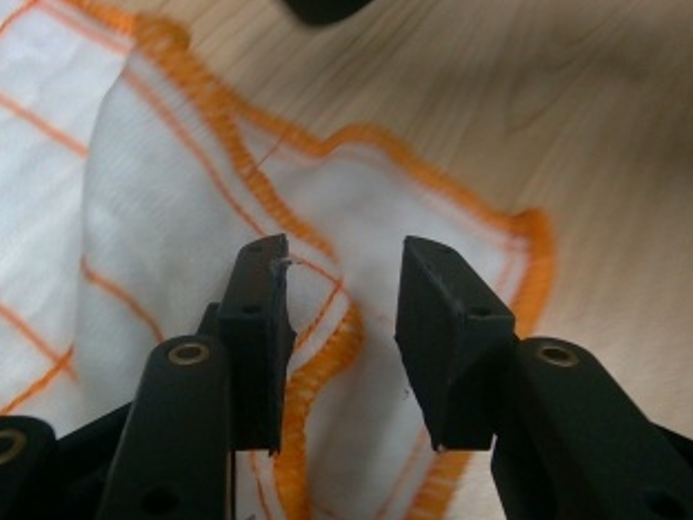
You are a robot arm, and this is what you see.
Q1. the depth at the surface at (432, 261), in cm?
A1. 9.1 centimeters

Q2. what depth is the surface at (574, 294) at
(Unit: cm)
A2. 13.1 centimeters

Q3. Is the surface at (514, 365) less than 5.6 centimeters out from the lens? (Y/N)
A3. N

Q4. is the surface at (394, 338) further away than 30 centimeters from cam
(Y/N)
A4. N

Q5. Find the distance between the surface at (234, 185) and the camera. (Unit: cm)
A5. 12.6 centimeters

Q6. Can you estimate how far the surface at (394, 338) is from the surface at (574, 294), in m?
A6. 0.052 meters

